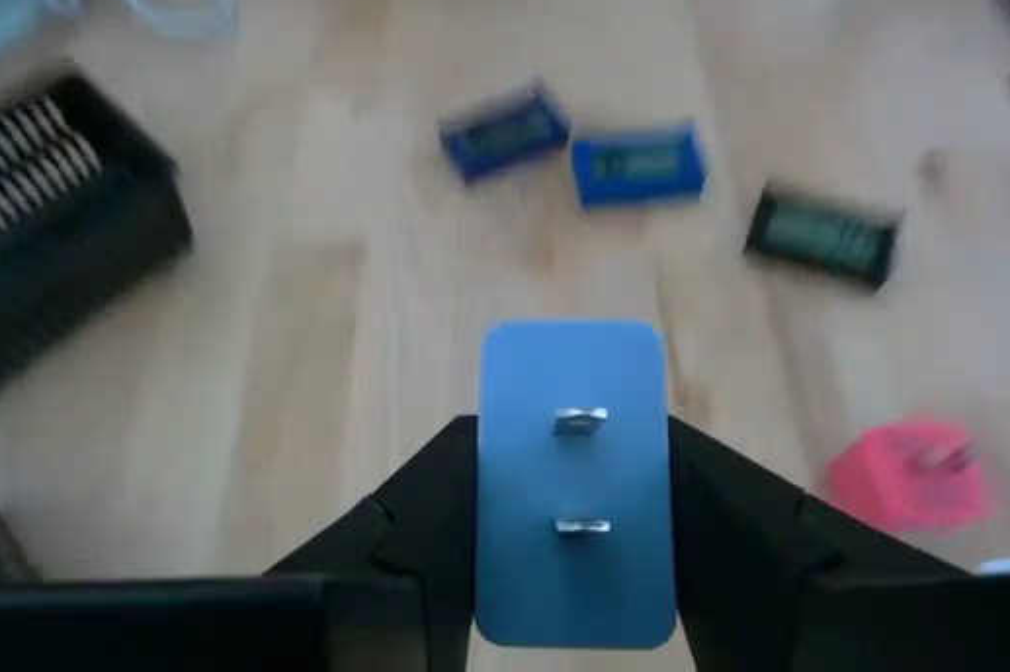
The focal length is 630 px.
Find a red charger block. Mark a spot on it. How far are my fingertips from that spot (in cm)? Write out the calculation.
Where the fingertips would meet: pixel (560, 437), depth ≈ 11.0 cm
Red charger block: pixel (907, 475), depth ≈ 20.4 cm
Forward = object depth - fingertip depth = 20.4 - 11.0 = 9.4 cm
Right of the fingertips ≈ 12.2 cm
Down from the fingertips ≈ 3.0 cm
Straight-line distance = √(forward² + right² + down²) = √(9.4² + 12.2² + 3.0²) = 15.7 cm
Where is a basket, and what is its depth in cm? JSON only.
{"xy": [30, 219], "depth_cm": 33.0}
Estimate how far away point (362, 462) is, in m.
0.260
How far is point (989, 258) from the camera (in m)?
0.287
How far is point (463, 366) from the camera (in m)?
0.279
